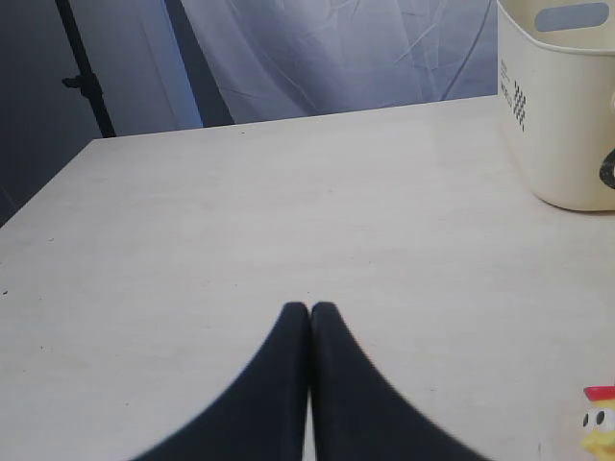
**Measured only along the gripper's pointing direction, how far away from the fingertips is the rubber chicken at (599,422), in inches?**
about 4.1 in

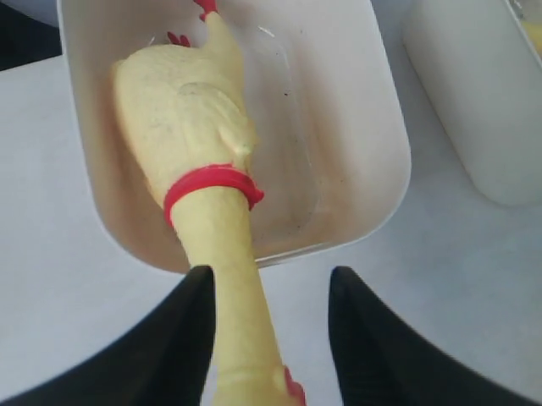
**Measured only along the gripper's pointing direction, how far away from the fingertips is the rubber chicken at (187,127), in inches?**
about 4.9 in

